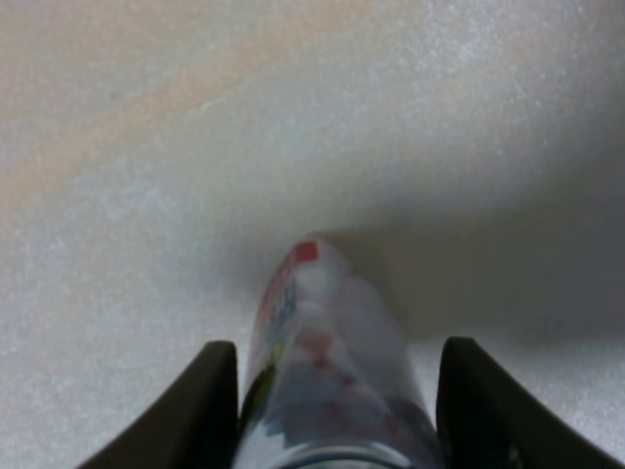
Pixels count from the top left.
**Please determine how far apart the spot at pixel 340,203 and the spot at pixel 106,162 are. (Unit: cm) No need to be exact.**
6 centimetres or so.

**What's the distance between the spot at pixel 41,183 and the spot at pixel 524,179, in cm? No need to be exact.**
I'd say 11 centimetres.

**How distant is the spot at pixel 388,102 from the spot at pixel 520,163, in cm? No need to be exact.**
3 centimetres

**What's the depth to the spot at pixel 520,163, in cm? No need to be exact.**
Maybe 14 centimetres.

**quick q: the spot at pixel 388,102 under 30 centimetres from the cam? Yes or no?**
Yes.

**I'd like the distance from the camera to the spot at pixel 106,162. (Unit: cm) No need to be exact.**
About 14 centimetres.

